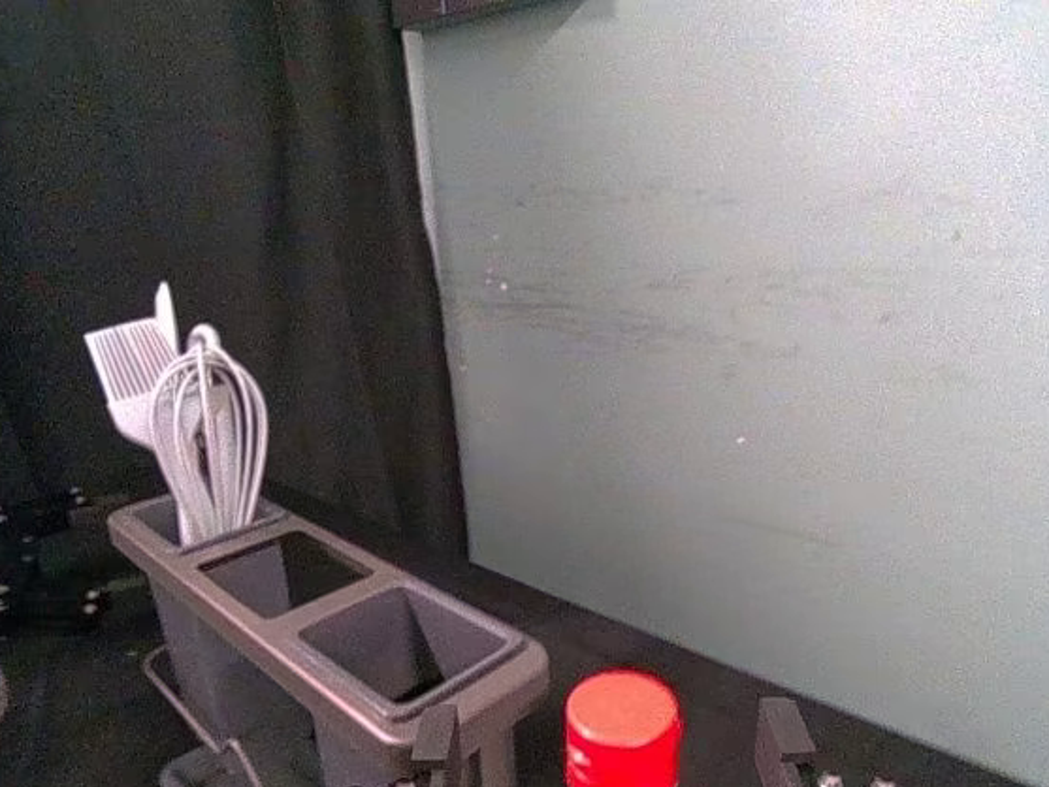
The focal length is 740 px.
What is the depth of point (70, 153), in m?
0.734
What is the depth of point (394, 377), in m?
0.989
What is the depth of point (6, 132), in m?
0.697
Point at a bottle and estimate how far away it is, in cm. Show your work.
Pixel: (620, 714)
Opposite edges: (565, 776), (677, 776)
Span in pixels = 677 - 565 = 112 px
Actual span ≈ 2.9 cm
Distance = focal length × actual span / span in pixels = 740 × 2.9 / 112 = 19.2 cm
